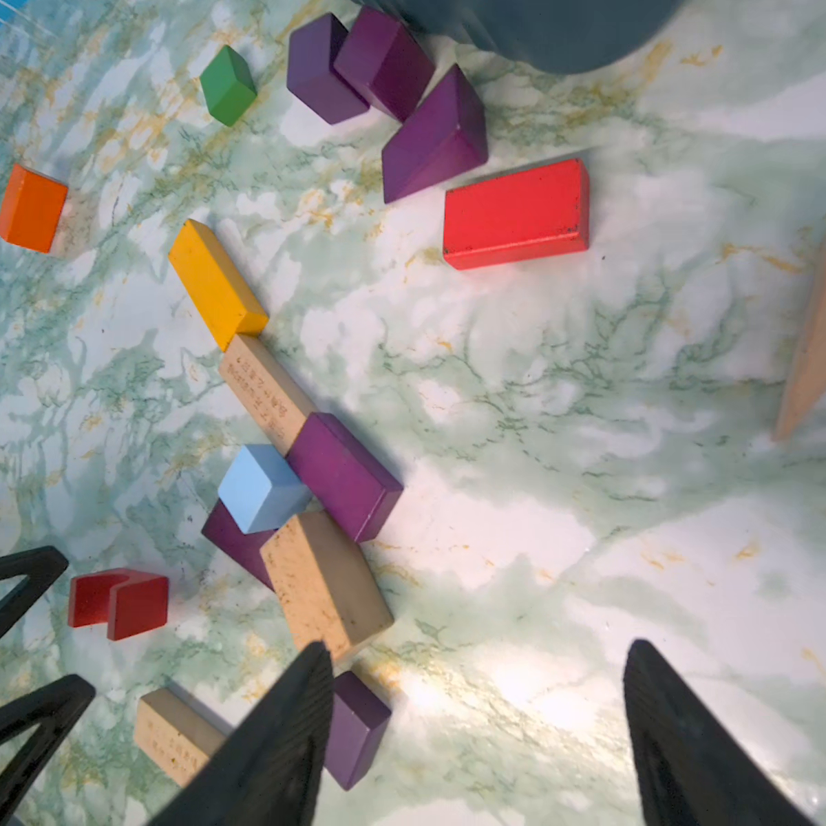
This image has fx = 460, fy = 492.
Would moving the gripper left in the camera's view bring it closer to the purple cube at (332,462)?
yes

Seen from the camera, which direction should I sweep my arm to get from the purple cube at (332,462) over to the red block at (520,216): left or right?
right

